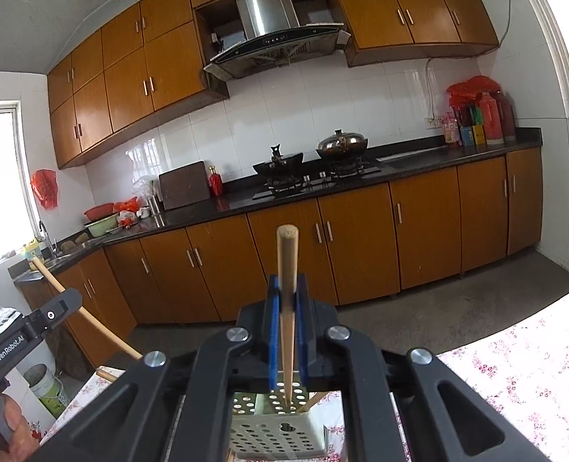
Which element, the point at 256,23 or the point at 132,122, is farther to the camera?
the point at 132,122

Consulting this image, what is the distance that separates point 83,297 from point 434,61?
2.948 meters

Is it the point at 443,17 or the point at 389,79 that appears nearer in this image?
the point at 443,17

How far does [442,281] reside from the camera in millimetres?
1459

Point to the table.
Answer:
(548, 377)

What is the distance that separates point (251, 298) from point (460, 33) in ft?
7.153

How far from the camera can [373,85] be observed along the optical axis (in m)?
1.588

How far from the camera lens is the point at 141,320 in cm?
176.8

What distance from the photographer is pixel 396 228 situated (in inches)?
52.28

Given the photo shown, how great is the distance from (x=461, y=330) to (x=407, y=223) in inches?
25.22

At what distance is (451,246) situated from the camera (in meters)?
1.324

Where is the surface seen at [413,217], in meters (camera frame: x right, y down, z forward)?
(0.683, -0.067, 1.296)

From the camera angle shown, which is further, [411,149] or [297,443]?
[411,149]

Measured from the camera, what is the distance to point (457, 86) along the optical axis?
1.427 metres

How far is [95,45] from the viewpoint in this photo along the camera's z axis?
129.7 centimetres

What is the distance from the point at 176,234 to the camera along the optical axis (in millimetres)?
1469

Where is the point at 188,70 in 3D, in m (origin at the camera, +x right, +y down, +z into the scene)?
(-0.595, -0.974, 1.344)

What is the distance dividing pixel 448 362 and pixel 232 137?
184.3 centimetres

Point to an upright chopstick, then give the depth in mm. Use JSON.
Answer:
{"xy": [287, 264], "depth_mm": 105}
